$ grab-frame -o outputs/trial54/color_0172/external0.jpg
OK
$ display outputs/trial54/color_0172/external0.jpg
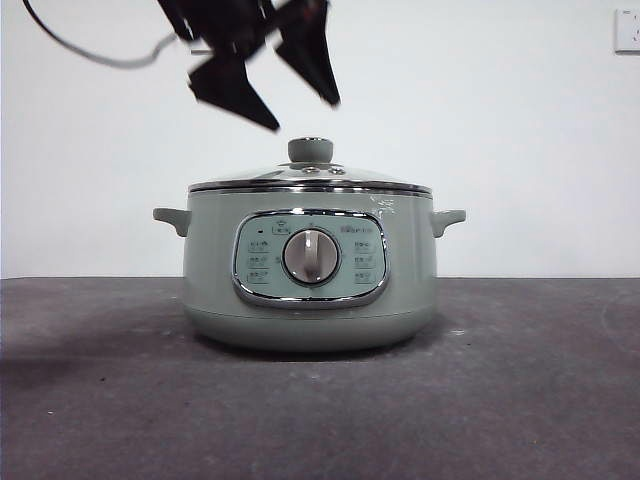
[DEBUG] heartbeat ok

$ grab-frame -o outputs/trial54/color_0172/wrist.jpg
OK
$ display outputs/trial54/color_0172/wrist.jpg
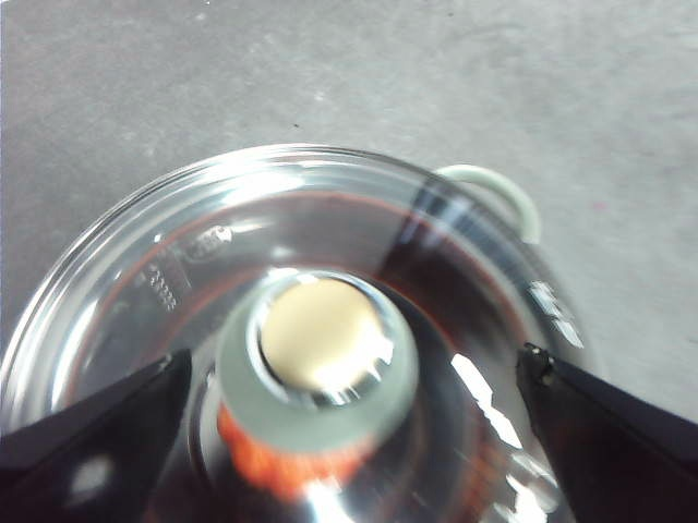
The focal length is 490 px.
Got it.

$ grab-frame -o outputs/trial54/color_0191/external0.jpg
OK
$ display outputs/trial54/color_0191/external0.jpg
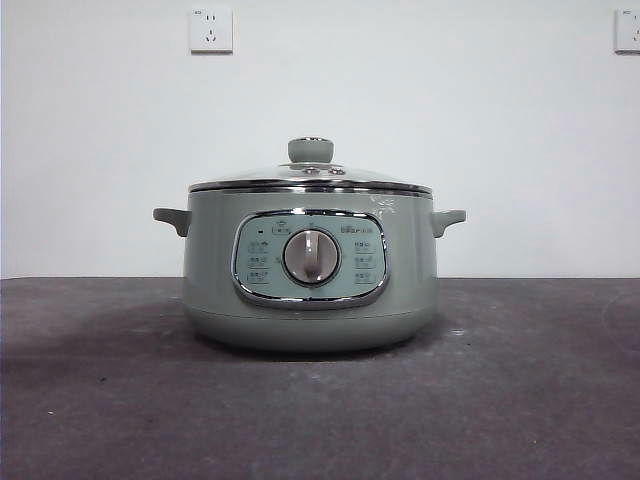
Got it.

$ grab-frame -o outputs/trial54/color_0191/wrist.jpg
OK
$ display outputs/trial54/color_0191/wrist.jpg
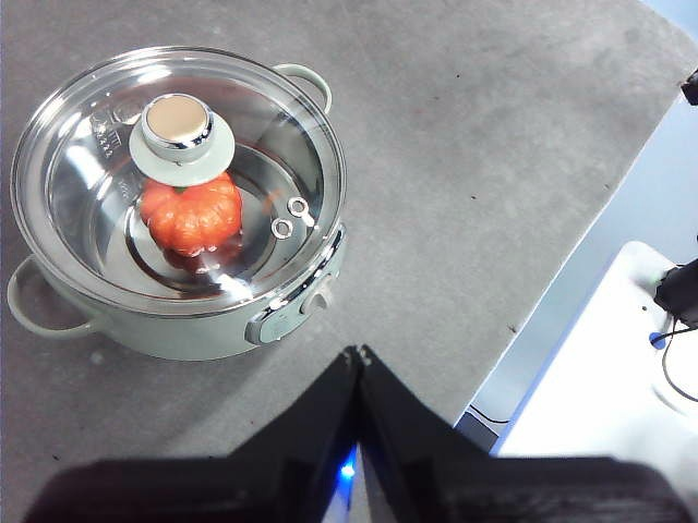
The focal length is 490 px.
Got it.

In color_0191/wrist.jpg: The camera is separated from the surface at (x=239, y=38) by 62.2 centimetres.
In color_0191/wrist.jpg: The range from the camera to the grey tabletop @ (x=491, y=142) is 62.2 centimetres.
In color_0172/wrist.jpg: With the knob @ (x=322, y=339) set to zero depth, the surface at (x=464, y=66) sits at 34.0 centimetres.
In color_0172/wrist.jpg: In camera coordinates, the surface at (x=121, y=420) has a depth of 9.8 centimetres.
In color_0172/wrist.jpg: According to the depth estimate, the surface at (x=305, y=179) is 25.5 centimetres from the camera.
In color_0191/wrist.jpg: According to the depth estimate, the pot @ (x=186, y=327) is 36.2 centimetres from the camera.
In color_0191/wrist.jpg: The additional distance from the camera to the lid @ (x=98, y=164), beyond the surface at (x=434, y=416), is 32.1 centimetres.
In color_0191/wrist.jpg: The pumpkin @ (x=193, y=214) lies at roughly 39.5 centimetres from the camera.
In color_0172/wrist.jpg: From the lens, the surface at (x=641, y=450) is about 8.7 centimetres away.
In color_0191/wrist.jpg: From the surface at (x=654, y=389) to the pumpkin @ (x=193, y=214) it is 48.4 centimetres.
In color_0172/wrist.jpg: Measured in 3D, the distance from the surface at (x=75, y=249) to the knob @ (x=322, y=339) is 13.5 centimetres.
